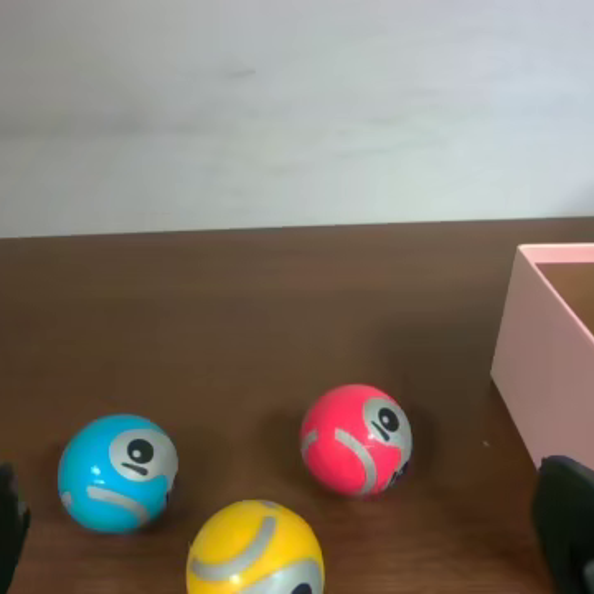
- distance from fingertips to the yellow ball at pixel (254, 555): 13.1 cm
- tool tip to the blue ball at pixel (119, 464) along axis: 12.0 cm
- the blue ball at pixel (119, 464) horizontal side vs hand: left
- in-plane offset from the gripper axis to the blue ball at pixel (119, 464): left by 7.7 cm, down by 10.8 cm
